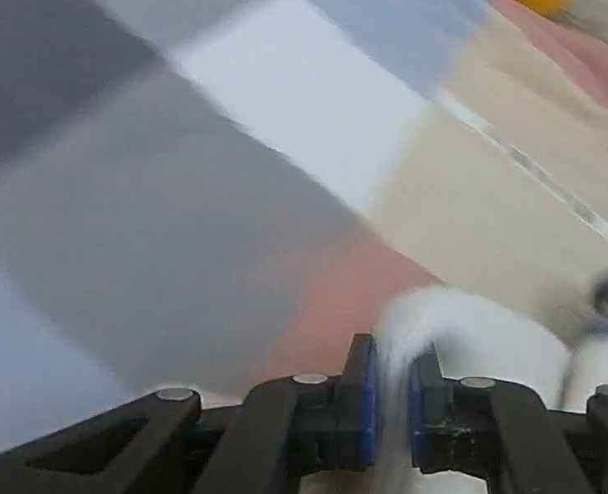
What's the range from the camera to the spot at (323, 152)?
Close to 0.425 m.
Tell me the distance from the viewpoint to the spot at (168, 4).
The spot at (168, 4) sits about 0.427 m away.
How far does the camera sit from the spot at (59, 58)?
Somewhere near 0.347 m.
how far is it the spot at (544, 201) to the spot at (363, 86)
Roughly 0.199 m in a straight line.
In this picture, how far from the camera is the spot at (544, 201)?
Maybe 0.541 m.
